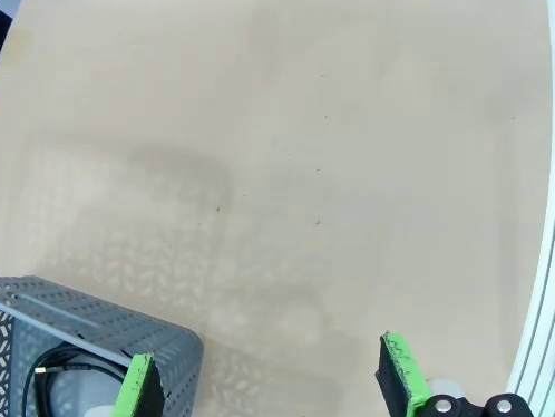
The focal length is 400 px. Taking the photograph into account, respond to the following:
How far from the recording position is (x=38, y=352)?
338 mm

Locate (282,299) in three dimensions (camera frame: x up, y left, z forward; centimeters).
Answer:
(-7.5, -0.4, 32.7)

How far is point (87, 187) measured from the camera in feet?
1.14

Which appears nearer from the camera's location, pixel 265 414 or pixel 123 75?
pixel 265 414

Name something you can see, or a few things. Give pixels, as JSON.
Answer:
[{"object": "coiled cable", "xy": [57, 367]}]

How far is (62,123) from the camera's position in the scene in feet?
1.16

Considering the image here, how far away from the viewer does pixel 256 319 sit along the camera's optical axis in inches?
12.88

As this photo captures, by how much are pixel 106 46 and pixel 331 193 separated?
0.26 meters

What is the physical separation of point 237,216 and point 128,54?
0.634 feet

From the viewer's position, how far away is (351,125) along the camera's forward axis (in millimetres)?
333

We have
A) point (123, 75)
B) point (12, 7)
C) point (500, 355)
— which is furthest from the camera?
point (12, 7)

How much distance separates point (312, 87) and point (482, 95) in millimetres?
156

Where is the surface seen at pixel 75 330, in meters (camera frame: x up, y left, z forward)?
(-0.077, 0.129, 0.227)

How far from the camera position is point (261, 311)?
32.7 cm

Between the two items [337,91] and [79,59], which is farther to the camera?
[79,59]

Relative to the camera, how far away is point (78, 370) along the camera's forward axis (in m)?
0.33

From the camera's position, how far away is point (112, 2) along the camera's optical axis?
1.184 ft

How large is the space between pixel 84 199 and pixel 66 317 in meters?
0.13
